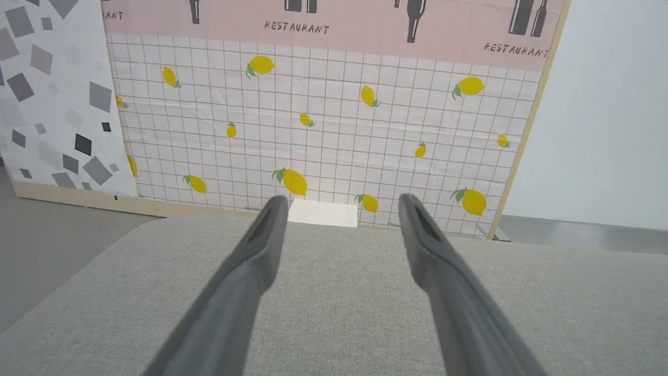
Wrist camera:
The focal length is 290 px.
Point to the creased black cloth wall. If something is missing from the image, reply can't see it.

can't see it

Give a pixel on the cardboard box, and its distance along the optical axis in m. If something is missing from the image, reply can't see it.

can't see it

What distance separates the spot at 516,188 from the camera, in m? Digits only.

1.087

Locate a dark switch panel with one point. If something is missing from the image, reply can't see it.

can't see it

